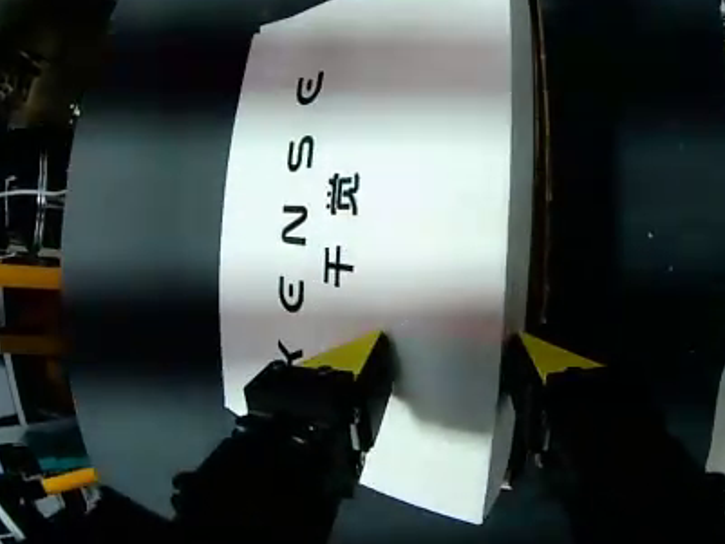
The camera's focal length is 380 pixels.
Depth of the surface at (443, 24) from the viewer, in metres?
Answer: 0.10
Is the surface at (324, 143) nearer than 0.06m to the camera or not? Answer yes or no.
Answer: no
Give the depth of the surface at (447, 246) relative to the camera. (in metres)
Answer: 0.10
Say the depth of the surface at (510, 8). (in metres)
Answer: 0.09
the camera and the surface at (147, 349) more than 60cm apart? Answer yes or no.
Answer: no
